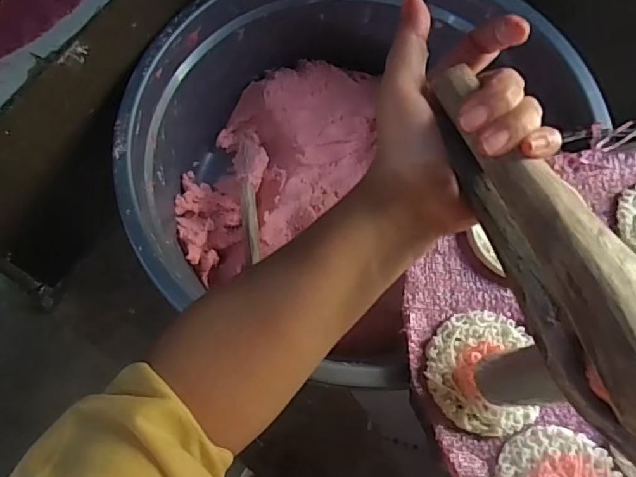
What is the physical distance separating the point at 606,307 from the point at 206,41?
1.380ft

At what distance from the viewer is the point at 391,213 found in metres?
0.277

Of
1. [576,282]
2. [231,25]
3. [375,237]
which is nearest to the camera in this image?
[576,282]

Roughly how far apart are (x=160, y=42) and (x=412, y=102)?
28.8 cm

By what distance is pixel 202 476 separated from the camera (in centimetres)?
23.7

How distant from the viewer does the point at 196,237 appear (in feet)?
1.621

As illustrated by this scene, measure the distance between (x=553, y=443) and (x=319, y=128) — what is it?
14.42 inches

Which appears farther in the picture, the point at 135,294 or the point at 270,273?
the point at 135,294

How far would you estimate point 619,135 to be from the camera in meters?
0.439

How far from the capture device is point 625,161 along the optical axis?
17.16 inches

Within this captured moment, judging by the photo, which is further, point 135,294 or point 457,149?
point 135,294

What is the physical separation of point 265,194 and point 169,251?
18.5 cm

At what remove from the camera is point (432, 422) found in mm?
353

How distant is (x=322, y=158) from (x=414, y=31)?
292 millimetres

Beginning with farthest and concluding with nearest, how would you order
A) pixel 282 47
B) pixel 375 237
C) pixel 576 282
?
pixel 282 47 → pixel 375 237 → pixel 576 282

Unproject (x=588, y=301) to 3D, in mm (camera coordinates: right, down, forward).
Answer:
(118, 28, 246)

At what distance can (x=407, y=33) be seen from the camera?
27.6cm

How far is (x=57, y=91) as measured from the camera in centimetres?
37.0

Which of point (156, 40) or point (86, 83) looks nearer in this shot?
point (86, 83)

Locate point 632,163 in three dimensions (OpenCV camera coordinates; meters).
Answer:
(0.242, -0.060, 0.437)

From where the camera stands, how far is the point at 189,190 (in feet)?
1.786

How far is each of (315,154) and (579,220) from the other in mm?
344

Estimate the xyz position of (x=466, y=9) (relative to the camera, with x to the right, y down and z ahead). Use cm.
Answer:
(14.0, -22.2, 51.3)
